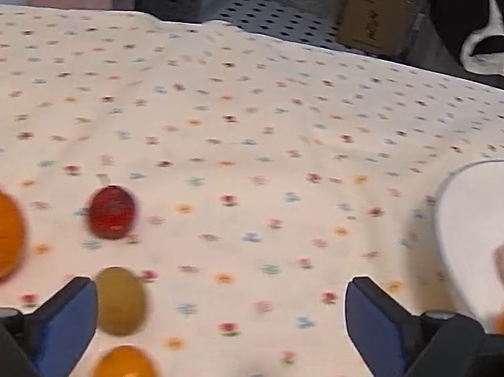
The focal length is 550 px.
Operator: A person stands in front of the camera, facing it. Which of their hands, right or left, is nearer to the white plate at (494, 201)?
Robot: left
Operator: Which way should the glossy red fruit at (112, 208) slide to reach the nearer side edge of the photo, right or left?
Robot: left
